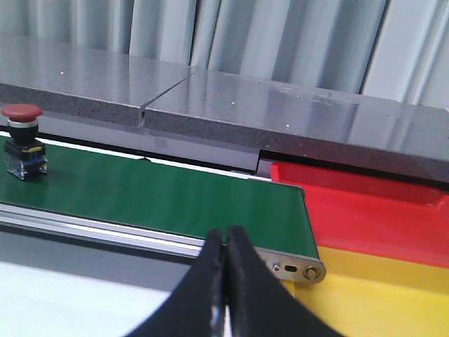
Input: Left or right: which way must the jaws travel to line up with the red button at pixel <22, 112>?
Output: left
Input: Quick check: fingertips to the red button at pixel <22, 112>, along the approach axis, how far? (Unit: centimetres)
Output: 26.7 centimetres
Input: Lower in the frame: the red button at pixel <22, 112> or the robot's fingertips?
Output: the robot's fingertips
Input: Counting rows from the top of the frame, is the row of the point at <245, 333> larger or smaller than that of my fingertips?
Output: larger
